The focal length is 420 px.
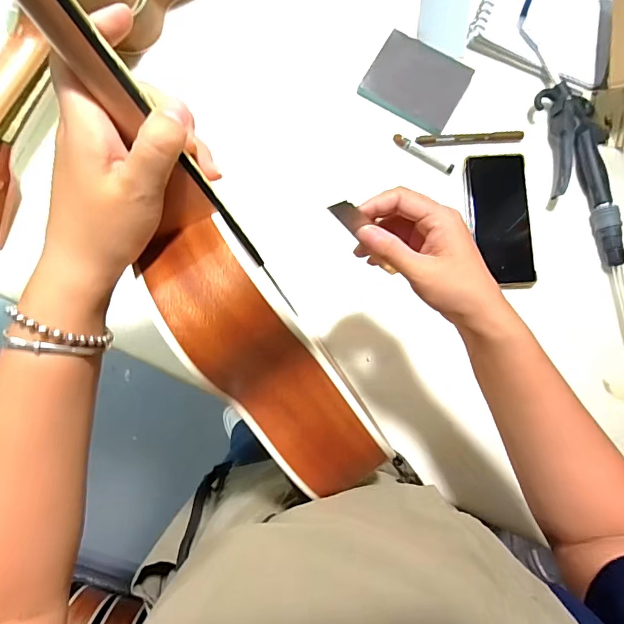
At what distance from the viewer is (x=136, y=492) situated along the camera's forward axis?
45.11 inches

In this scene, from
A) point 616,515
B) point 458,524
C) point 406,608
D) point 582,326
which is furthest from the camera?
point 582,326

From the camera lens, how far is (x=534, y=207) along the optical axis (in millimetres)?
521

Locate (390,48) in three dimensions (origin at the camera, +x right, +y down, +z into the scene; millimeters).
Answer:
(100, -335, 532)

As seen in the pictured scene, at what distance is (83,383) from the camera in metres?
0.23

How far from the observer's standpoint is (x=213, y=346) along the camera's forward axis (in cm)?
23.1

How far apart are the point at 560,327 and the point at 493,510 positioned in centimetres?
22.7

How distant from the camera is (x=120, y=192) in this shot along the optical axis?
0.20m

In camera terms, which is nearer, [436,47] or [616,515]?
[616,515]

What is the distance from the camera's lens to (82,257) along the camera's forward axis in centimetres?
20.7

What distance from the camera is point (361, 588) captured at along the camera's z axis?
196 millimetres

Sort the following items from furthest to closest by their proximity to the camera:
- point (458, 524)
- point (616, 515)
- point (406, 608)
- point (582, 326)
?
1. point (582, 326)
2. point (616, 515)
3. point (458, 524)
4. point (406, 608)

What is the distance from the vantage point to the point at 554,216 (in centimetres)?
52.3

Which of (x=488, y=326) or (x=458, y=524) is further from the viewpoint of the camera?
(x=488, y=326)

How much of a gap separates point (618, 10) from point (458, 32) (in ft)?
0.59

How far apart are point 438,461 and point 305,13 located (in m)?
0.60

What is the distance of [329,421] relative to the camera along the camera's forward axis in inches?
11.75

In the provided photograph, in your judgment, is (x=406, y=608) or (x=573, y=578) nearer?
(x=406, y=608)

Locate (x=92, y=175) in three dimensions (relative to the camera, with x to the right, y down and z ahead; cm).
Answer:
(-10.4, -6.5, 19.8)

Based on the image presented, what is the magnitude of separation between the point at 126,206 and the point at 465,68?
51.2 centimetres

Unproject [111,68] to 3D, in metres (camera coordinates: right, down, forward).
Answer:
(-0.089, -0.108, 0.186)

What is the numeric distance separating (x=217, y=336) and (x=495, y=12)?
578 mm

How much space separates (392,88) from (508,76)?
15.6 cm
